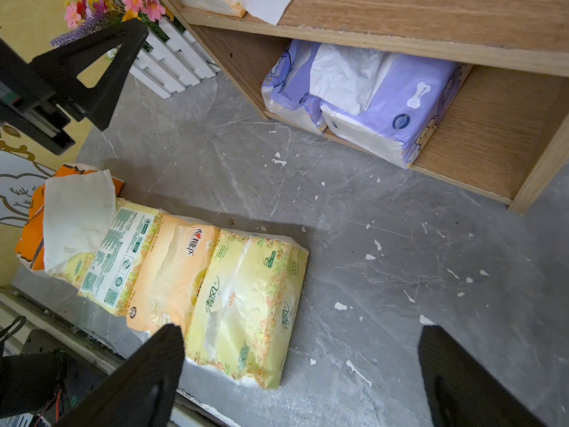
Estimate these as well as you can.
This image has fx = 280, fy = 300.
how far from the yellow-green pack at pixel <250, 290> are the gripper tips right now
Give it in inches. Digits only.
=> 7.0
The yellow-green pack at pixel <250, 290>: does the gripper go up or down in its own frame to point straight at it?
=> down
